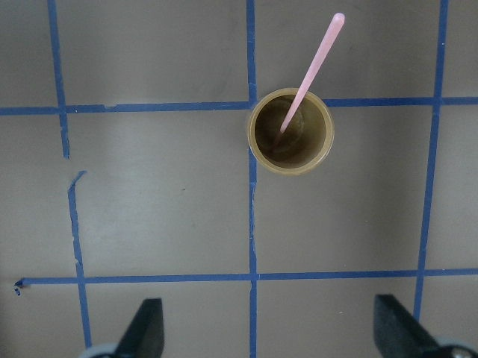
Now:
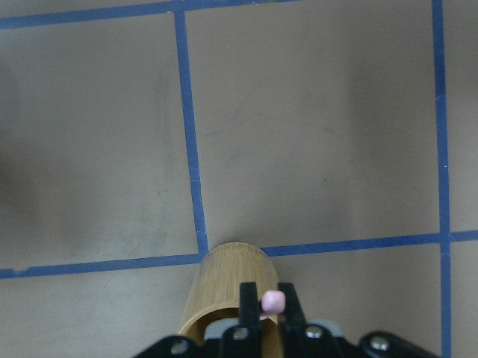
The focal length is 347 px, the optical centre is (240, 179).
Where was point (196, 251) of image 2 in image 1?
[247, 99]
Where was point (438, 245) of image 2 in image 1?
[431, 106]
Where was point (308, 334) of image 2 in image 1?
on the gripper
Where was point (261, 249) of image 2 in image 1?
hidden
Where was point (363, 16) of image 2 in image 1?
out of view
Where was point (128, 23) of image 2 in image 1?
out of view
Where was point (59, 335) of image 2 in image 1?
[137, 161]
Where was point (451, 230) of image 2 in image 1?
[442, 96]
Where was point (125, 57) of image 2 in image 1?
out of view
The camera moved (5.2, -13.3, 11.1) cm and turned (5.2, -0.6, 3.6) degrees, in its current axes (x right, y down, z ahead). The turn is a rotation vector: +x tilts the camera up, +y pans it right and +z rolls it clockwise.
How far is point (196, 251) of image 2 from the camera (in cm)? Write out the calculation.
In image 1: (247, 99)
Lens distortion: small
Corrected for the turn = (247, 99) rotated by (-5.2, 0.6, -3.6) degrees = (247, 131)
Disparity in y = 131 - 251 = -120 px
Pixels from centre = 131 - 179 = -48 px
Depth = (focal length * move down - pixels from centre * move ahead) / disparity = (347 * (-13.3) - (-48) * 11.1) / (-120) = (-4615.1 - (-532.8)) / (-120) = -4082.3 / (-120) = 34.0 cm
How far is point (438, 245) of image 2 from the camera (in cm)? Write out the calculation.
In image 1: (431, 106)
Lens distortion: small
Corrected for the turn = (431, 106) rotated by (-5.2, 0.6, -3.6) degrees = (429, 126)
Disparity in y = 126 - 245 = -119 px
Pixels from centre = 126 - 179 = -53 px
Depth = (focal length * move down - pixels from centre * move ahead) / disparity = (347 * (-13.3) - (-53) * 11.1) / (-119) = (-4615.1 - (-588.3)) / (-119) = -4026.8 / (-119) = 33.8 cm
